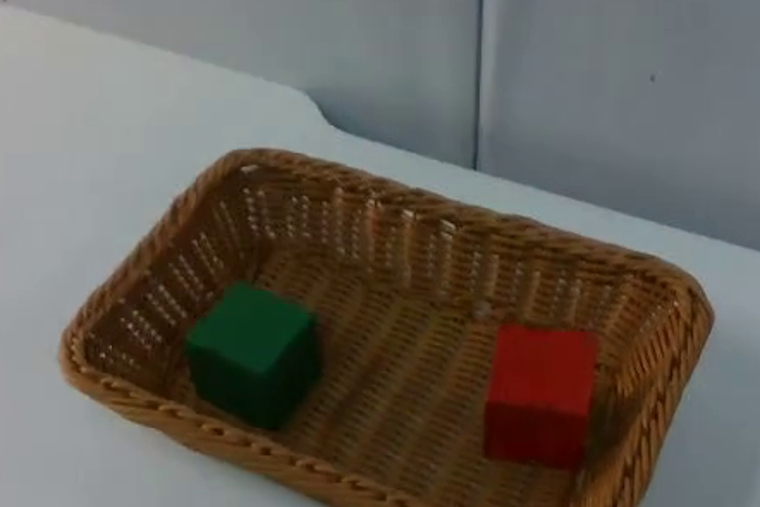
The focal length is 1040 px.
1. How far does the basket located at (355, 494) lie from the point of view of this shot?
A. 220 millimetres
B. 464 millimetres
B.
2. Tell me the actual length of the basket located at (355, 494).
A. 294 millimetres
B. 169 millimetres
A.
